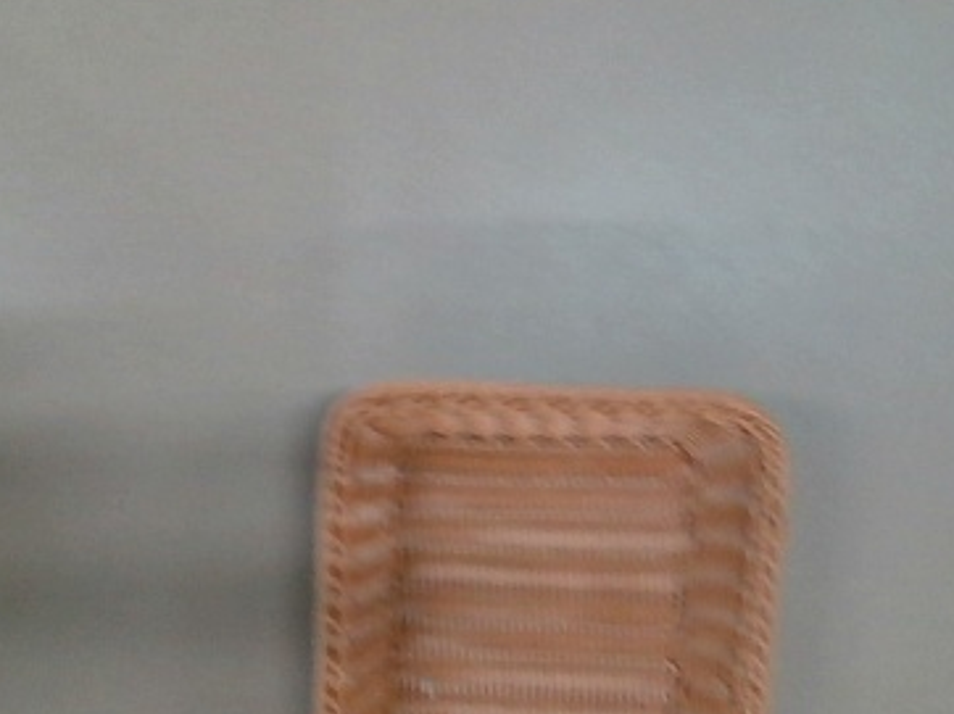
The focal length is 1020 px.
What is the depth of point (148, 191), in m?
0.582
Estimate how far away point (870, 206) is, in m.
0.568
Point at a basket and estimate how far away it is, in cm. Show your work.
Location: (546, 602)
Opposite edges: (320, 680), (765, 697)
Span in the image = √((765 - 320)² + (697 - 680)²) = 445 px
Actual span ≈ 23.9 cm
Depth = focal length · actual span / span in the image = 1020 · 23.9 / 445 = 54.8 cm
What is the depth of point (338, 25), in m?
0.567
